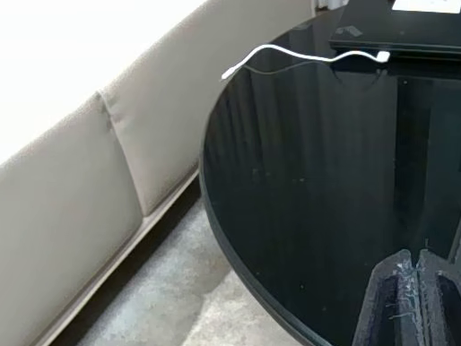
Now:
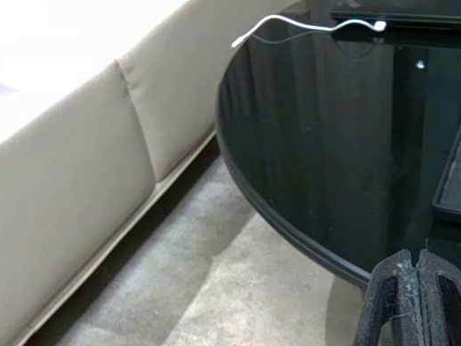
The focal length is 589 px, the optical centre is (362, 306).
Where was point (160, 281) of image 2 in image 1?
[149, 321]
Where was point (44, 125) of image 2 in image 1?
[15, 169]
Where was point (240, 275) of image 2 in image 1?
[234, 315]
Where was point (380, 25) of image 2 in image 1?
[383, 56]
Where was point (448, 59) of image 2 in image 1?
[457, 94]
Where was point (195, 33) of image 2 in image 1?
[186, 57]
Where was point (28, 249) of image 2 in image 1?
out of view
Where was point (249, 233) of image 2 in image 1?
hidden
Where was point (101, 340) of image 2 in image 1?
out of view
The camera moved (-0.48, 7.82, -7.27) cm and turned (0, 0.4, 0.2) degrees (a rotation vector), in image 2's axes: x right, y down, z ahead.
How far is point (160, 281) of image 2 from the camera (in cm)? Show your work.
Same point in image 1: (149, 321)
Lens distortion: small
With the camera's turn undone = (149, 321) rotated by (0, -0.4, -0.2) degrees = (144, 322)
Shift in y = 322 − 281 = 41 px
Pixels from centre = 322 − 306 = 16 px
Depth = (focal length × move down − pixels from centre × move ahead) / shift = (589 × 7.82 − 16 × (-7.27)) / 41 = (4605.98 − (-116.32)) / 41 = 4722.3 / 41 = 115.2 cm
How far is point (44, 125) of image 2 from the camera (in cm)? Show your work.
Same point in image 1: (15, 169)
Lens distortion: small
With the camera's turn undone = (15, 169) rotated by (0, -0.4, -0.2) degrees = (9, 170)
Shift in y = 170 − 125 = 45 px
Pixels from centre = 170 − 306 = -136 px
Depth = (focal length × move down − pixels from centre × move ahead) / shift = (589 × 7.82 − (-136) × (-7.27)) / 45 = (4605.98 − 988.72) / 45 = 3617.26 / 45 = 80.4 cm
